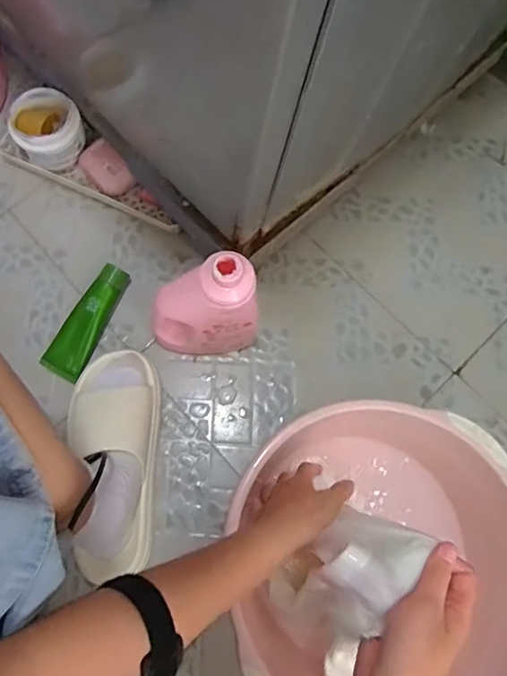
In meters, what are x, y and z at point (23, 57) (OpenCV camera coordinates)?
(-0.359, -0.439, 0.737)

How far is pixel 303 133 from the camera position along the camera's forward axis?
0.443 meters

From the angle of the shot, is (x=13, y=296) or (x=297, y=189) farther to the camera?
(x=13, y=296)

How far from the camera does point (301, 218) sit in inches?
26.57

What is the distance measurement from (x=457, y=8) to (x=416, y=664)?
0.526 m

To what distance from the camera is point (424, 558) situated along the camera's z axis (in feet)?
1.416

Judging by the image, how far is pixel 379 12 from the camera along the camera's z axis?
1.162ft

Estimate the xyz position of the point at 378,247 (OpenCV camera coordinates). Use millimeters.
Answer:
(177, -133, 752)

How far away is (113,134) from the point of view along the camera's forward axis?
69.6 cm

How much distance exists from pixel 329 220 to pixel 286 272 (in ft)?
0.355

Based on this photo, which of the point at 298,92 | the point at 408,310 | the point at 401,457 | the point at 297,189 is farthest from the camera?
the point at 408,310

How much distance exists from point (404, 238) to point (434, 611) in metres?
0.495

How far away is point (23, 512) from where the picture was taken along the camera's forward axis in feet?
0.896

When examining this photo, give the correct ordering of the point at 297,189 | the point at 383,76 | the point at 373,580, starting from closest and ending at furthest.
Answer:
the point at 373,580
the point at 383,76
the point at 297,189

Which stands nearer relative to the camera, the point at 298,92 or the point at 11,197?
the point at 298,92

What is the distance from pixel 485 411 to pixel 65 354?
55.7 centimetres

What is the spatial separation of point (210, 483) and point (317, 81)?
48.5 cm

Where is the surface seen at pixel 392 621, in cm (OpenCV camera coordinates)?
(10.0, 20.6, 40.8)

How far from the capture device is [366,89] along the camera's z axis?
0.459 meters

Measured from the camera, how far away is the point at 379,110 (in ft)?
1.767

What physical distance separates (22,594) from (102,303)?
1.433 feet

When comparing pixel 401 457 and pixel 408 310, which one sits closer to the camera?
pixel 401 457

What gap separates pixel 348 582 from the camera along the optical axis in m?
0.429
